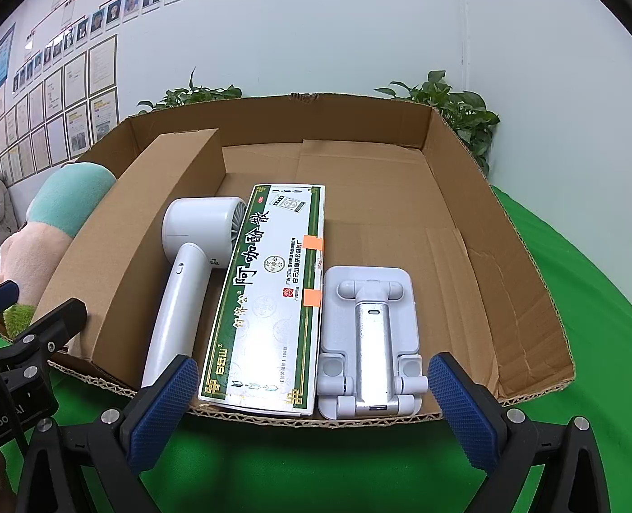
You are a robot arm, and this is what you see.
### Report the depth value at the folded white phone stand.
15.9 centimeters

### Give me the range from the camera to the shallow open cardboard tray at (469, 215).
23.6 centimeters

### Where in the image do you see a green cloth, and how far from the camera (in centimeters)?
(311, 468), 12.3 centimeters

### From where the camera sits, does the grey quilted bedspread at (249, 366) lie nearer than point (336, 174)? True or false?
I can't tell, because I don't see any grey quilted bedspread.

### Can you see a white handheld fan? True or false?
true

### How far do you reckon point (399, 431) is from point (186, 496)?
13.3 centimeters

